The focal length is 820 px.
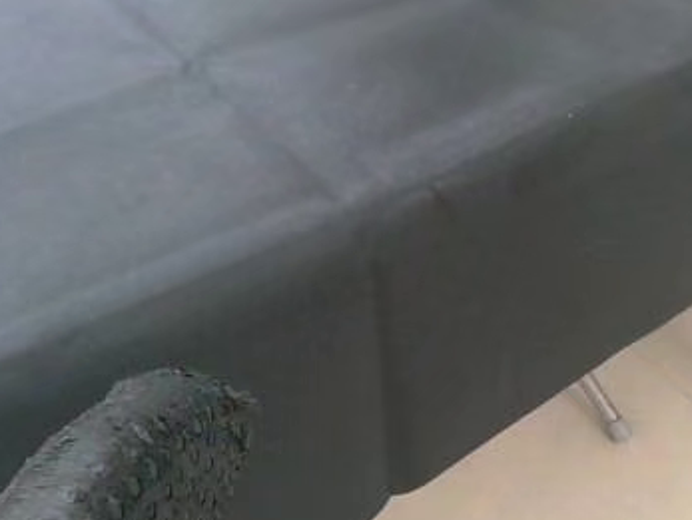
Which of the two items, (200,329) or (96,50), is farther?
(96,50)

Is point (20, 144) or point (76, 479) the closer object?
point (76, 479)

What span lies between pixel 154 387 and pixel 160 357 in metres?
0.118

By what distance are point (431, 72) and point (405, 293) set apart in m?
0.072

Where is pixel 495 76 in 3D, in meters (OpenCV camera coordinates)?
(0.047, -0.057, 0.256)

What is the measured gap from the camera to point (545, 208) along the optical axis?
9.84 inches

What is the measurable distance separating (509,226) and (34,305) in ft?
0.438

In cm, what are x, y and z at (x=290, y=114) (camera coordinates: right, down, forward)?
(-1.6, -4.2, 24.3)

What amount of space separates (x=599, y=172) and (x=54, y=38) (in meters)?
0.179

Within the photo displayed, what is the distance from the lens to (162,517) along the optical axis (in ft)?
0.249

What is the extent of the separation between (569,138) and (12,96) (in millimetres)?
166

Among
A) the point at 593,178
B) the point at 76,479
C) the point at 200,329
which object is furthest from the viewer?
the point at 593,178

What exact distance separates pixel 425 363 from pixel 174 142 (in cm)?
10.1

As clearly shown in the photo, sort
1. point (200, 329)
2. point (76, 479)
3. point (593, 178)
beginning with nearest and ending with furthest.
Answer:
point (76, 479)
point (200, 329)
point (593, 178)

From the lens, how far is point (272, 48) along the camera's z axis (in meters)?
0.268

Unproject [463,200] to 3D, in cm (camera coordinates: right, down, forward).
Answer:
(3.4, -1.7, 23.3)

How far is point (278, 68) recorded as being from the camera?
0.851 feet

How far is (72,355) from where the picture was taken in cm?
19.3

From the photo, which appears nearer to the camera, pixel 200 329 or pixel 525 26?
pixel 200 329

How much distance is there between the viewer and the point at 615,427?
3.347 feet

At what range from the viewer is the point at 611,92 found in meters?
0.255

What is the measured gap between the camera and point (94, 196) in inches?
8.71

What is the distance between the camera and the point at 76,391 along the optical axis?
0.636 ft
